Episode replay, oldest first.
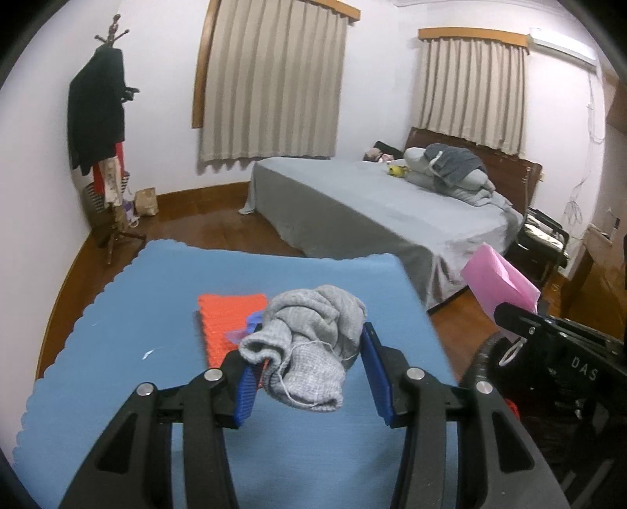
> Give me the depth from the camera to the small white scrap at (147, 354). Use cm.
Around 24.8cm.
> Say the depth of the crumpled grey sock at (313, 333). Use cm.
Around 9.7cm.
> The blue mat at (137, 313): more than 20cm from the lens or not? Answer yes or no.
Yes.
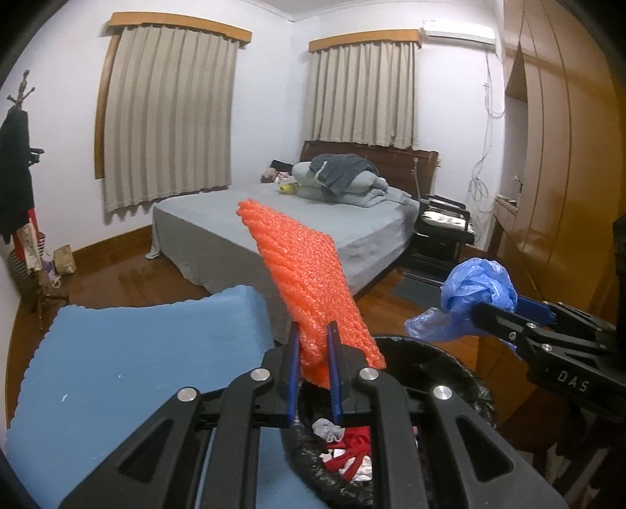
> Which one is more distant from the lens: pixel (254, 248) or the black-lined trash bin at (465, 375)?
Pixel (254, 248).
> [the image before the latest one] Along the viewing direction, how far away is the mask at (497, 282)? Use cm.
Around 14.4cm.
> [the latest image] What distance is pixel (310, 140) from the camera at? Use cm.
Around 286.1cm.
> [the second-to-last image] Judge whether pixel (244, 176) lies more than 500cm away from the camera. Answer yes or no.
No.
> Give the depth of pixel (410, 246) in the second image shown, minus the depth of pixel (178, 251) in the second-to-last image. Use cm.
169.5cm.
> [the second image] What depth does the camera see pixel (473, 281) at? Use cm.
Around 15.2cm.
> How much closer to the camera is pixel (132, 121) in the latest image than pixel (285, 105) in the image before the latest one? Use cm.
62.0cm.
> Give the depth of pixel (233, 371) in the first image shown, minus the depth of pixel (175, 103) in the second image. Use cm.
-166.1cm.
